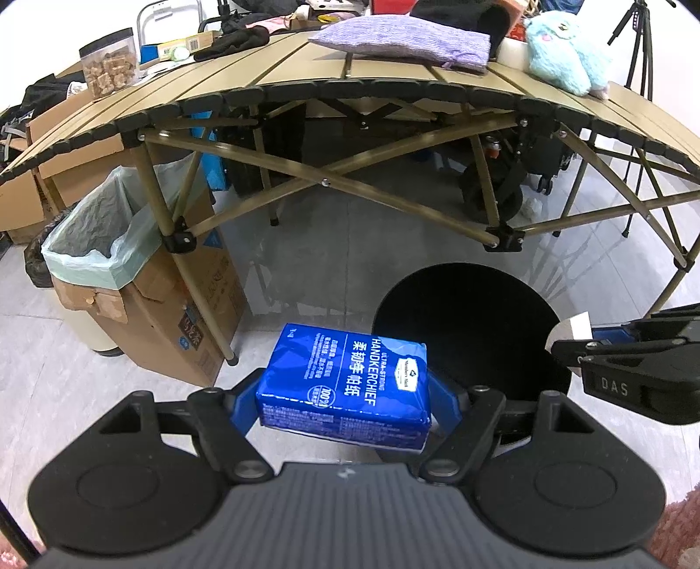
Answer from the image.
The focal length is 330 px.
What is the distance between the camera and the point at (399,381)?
13.3 cm
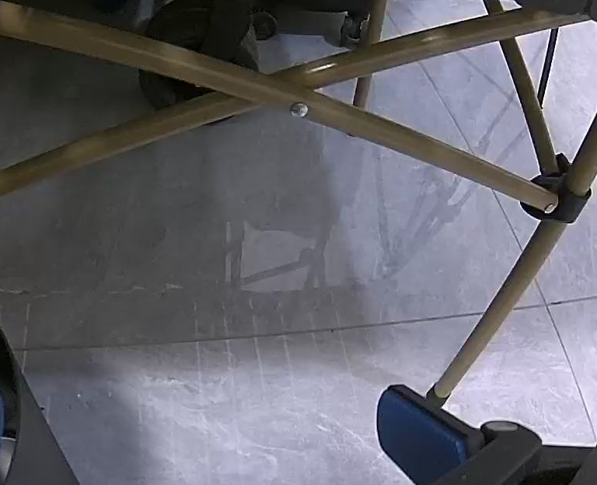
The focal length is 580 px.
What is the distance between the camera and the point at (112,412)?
54.1 cm
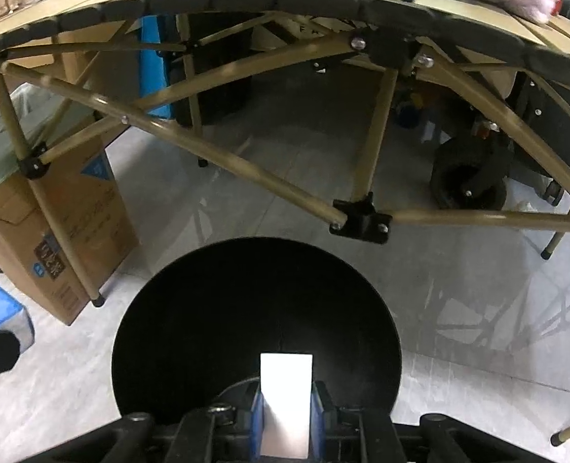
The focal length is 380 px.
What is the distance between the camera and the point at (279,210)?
77.9 cm
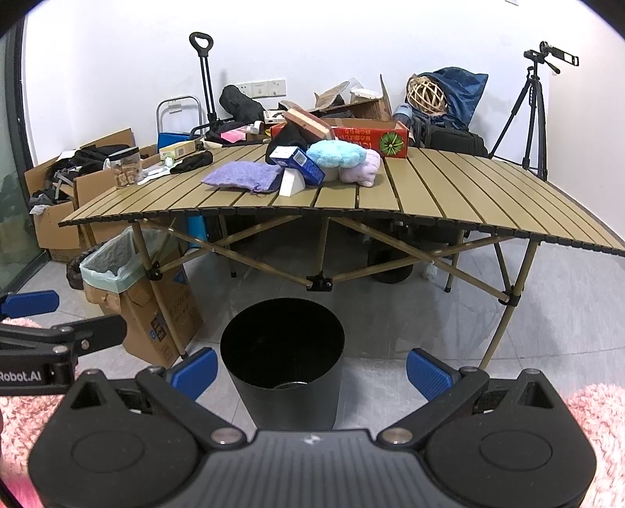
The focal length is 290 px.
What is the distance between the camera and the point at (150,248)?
63.8 cm
